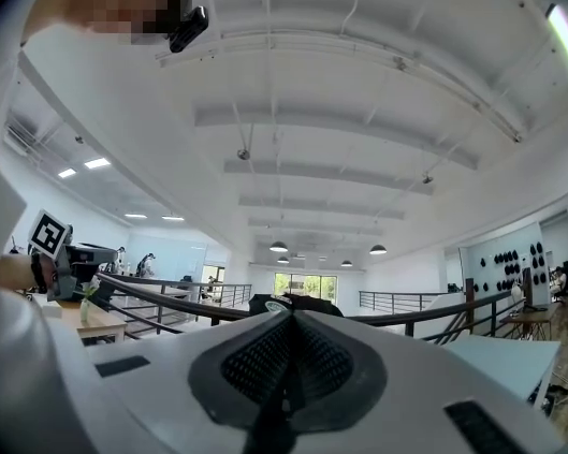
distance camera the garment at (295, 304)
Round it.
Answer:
~0.6 m
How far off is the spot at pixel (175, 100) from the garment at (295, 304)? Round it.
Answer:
~3.1 m
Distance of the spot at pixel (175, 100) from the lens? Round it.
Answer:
~1.9 m
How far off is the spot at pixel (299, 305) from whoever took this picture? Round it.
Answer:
~0.6 m
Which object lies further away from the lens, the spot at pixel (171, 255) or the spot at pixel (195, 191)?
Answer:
The spot at pixel (171, 255)
